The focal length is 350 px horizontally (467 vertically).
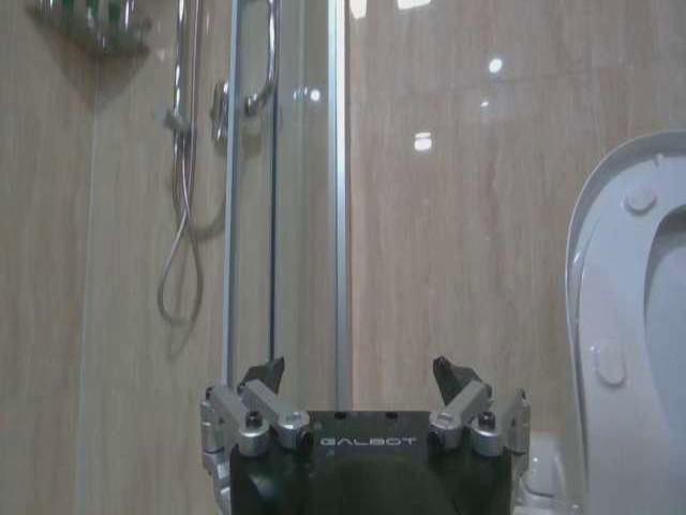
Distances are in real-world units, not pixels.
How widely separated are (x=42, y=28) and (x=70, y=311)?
0.632 meters

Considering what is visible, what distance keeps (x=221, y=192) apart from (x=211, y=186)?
37 mm

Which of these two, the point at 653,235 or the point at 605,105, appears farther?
the point at 605,105

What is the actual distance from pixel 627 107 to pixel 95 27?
1466 millimetres

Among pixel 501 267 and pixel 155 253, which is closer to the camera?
pixel 501 267

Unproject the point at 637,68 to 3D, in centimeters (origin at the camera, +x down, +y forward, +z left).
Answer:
(-33.3, 78.9, -67.2)

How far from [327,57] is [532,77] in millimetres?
525

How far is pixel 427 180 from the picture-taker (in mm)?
879

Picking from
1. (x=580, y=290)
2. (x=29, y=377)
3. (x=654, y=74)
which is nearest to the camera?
(x=580, y=290)

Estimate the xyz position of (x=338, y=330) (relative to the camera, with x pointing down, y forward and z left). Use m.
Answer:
(0.132, 0.880, 0.019)

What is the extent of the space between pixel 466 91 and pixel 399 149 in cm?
20.2

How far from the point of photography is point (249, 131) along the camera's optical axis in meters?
0.534

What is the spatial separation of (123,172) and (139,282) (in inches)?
11.13

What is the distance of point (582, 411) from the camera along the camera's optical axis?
0.439m

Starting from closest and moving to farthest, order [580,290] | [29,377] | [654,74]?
1. [580,290]
2. [654,74]
3. [29,377]

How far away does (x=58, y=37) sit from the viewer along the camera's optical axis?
1057 mm

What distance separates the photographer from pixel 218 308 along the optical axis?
99.5 centimetres

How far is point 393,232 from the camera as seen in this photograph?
0.882 meters

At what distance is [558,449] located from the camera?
62.6 centimetres

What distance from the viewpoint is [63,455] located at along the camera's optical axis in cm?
103.2

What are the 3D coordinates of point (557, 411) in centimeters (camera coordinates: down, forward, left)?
(24.6, 75.3, -46.6)

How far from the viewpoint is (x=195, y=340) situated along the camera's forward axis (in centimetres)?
100.5

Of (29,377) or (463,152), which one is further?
(29,377)
